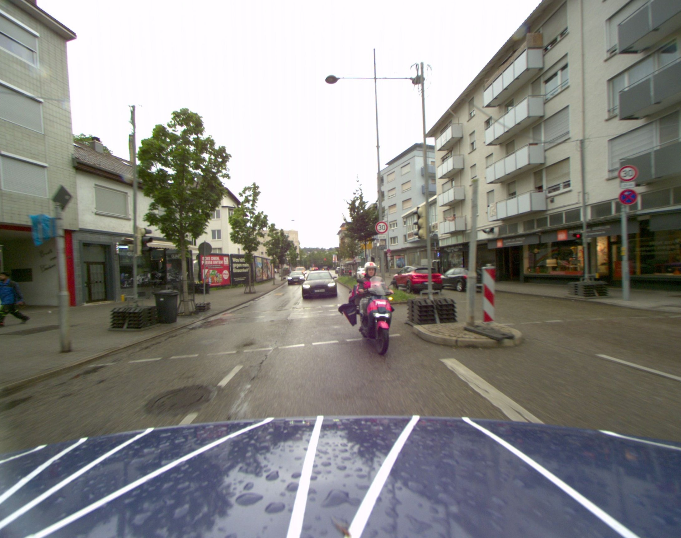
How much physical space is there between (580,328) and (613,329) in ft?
2.12

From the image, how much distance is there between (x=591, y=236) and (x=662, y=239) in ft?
23.8

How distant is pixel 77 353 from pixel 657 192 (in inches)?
814

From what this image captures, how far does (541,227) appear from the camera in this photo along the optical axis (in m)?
18.5

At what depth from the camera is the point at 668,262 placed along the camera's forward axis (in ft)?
47.2

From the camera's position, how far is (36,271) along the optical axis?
42.5 ft

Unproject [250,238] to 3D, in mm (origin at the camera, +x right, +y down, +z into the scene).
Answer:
(-6403, -2081, 19326)

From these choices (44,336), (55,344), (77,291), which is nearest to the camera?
(55,344)

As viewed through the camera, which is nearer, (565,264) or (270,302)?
(270,302)

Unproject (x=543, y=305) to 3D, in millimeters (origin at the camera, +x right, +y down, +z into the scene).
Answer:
(7852, 1453, 11702)

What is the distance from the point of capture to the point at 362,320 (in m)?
6.03

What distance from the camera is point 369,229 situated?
1734 cm

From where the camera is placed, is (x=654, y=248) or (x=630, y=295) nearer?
(x=630, y=295)

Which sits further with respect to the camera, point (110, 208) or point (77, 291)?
point (110, 208)

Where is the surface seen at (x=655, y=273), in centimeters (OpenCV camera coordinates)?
(1613, 26, 1592)

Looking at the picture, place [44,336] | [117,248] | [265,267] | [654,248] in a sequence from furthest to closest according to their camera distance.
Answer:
[265,267], [654,248], [117,248], [44,336]

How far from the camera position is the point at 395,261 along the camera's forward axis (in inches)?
1974

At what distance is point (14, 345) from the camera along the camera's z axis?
250 inches

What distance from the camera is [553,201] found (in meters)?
17.5

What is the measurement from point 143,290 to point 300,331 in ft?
44.6

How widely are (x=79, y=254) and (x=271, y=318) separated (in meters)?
10.6

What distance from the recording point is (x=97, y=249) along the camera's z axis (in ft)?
45.9

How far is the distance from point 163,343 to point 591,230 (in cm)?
1686
